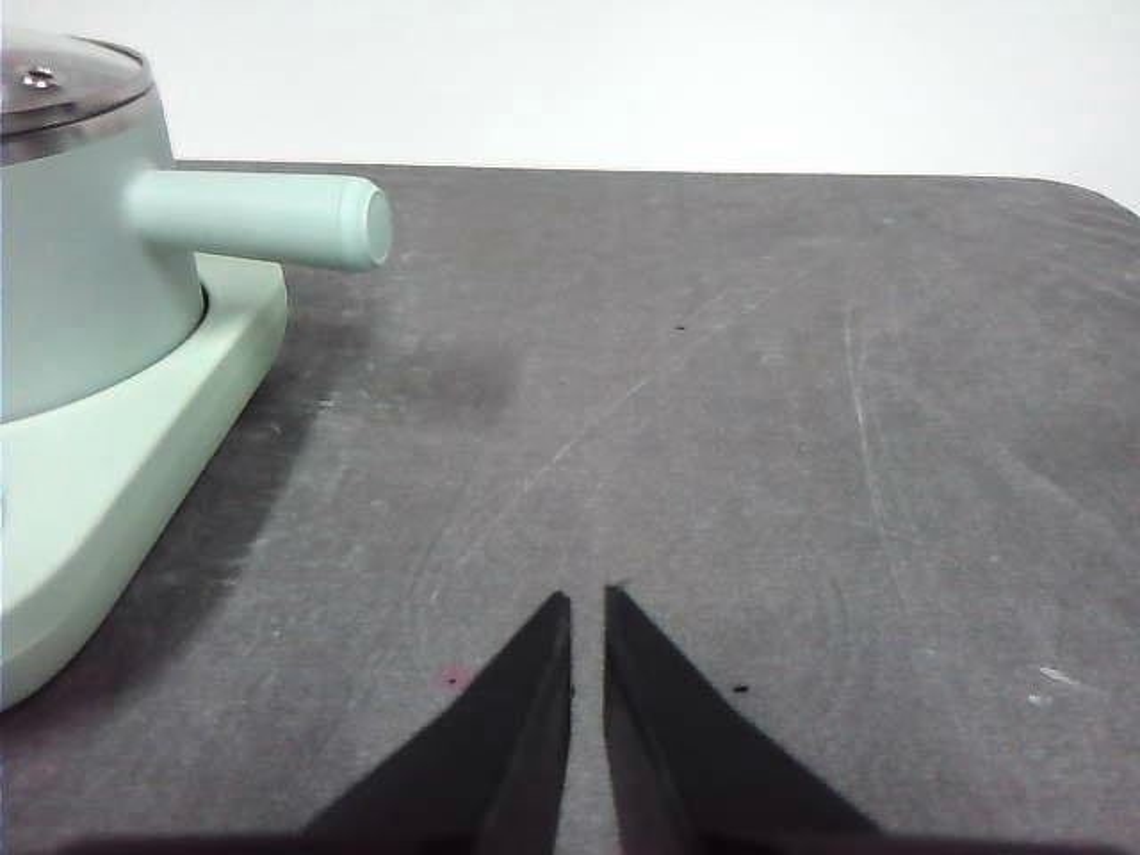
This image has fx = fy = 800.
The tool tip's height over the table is 116 mm.
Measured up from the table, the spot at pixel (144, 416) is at 55 mm.
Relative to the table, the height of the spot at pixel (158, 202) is 115 mm.
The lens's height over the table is 210 mm.
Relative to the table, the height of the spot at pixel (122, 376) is 58 mm.
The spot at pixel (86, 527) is 55 mm above the table.
